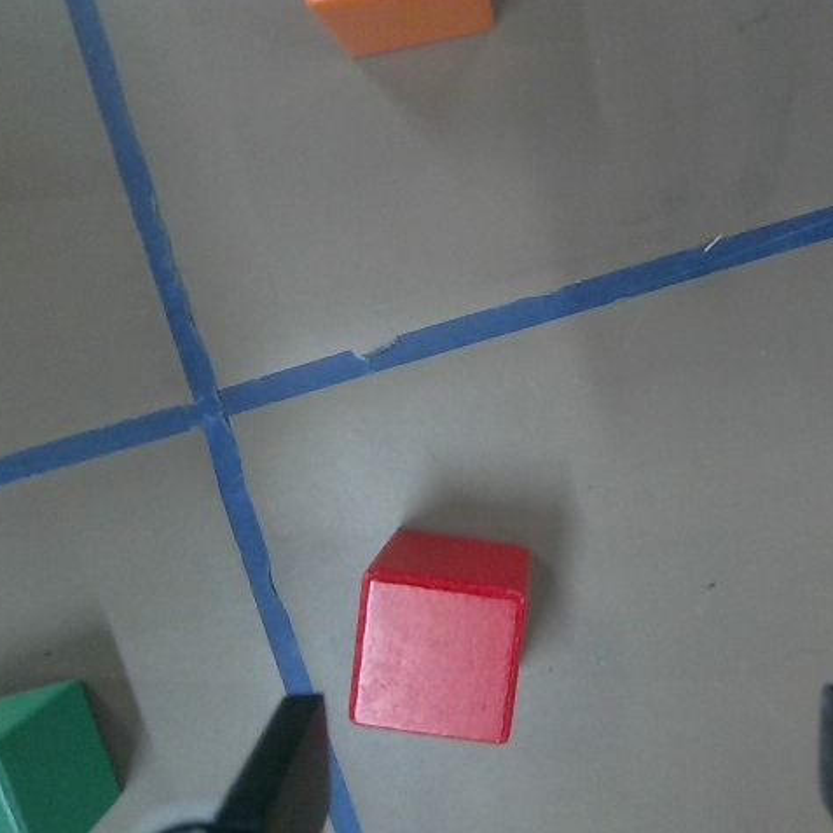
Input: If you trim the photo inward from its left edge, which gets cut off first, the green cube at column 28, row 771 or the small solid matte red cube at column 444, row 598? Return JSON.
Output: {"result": "the green cube"}
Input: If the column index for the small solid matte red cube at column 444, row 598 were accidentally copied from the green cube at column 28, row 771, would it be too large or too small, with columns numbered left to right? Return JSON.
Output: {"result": "too small"}
